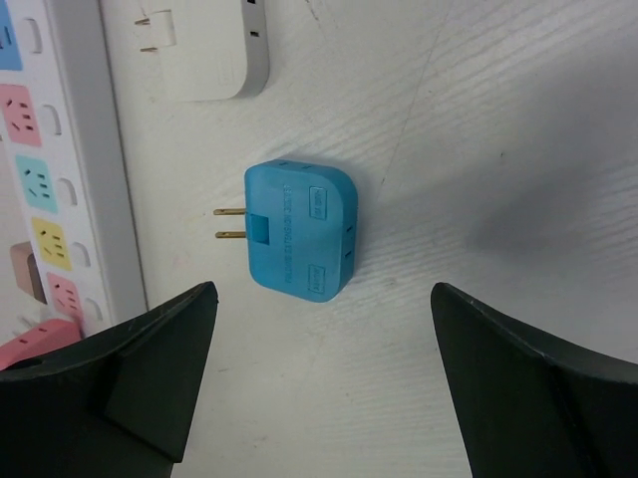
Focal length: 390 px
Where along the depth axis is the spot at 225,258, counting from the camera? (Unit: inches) 9.3 in
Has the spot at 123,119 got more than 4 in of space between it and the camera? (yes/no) yes
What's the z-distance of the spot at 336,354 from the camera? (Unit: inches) 8.7 in
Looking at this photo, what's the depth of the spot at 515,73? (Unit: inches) 5.4 in
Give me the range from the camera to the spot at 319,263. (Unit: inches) 7.3 in
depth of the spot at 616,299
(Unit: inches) 5.8 in
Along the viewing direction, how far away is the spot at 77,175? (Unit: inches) 9.0 in
